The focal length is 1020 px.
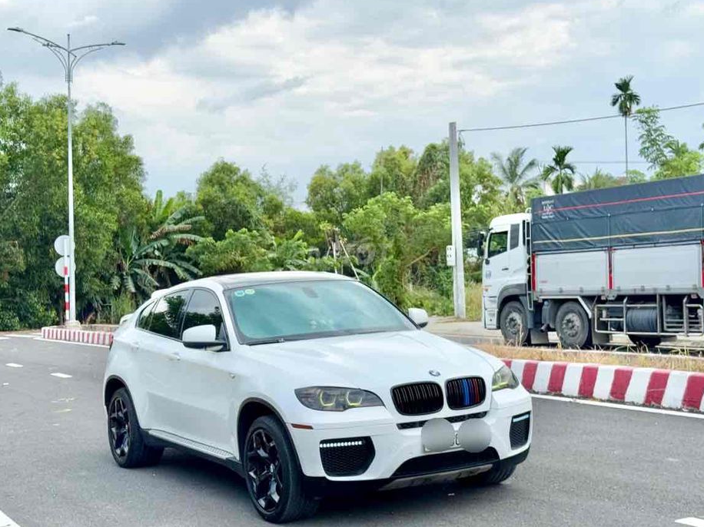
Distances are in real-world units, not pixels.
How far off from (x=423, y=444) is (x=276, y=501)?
102cm

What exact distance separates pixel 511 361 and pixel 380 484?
769 cm

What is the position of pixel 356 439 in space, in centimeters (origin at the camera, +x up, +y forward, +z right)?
(-103, 598, 3)

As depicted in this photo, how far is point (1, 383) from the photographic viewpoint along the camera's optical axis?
54.3 feet

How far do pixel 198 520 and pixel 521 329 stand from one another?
16.5m

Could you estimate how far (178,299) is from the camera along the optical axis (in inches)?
322

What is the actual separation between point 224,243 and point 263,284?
150 feet

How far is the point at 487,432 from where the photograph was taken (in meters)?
6.27

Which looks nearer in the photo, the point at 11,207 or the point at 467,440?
the point at 467,440

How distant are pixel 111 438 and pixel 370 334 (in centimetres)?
295

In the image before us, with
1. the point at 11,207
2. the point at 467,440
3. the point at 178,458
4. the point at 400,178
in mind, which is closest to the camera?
the point at 467,440

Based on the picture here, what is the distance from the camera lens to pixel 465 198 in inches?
2558

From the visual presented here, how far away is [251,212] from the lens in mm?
60359

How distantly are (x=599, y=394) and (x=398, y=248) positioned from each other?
3534cm

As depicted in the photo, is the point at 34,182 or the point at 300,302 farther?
the point at 34,182

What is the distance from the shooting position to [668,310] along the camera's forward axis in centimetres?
1928

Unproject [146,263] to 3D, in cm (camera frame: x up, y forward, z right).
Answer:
(2, 5219, -1049)

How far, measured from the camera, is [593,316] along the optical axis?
20713 millimetres

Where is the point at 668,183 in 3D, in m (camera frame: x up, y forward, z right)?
(1.48, 19.15, 5.90)

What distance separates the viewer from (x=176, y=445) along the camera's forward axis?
25.2 feet

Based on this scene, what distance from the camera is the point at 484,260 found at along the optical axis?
23482 millimetres

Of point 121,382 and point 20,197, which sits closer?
point 121,382

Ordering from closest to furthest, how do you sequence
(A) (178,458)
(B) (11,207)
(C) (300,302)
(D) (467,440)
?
(D) (467,440) → (C) (300,302) → (A) (178,458) → (B) (11,207)
